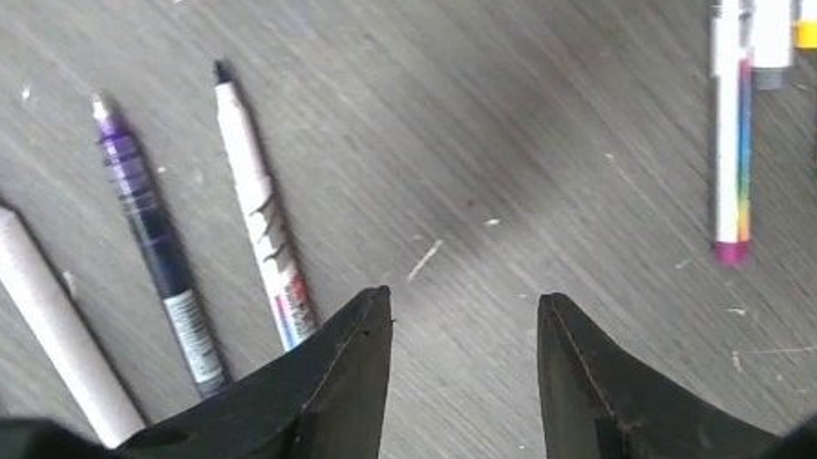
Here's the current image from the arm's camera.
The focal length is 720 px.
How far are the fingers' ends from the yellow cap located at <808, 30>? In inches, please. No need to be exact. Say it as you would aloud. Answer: five inches
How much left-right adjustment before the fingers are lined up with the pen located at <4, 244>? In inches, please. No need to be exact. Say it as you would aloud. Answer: six inches to the left
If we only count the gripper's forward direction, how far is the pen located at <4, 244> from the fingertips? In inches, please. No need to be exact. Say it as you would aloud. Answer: two inches
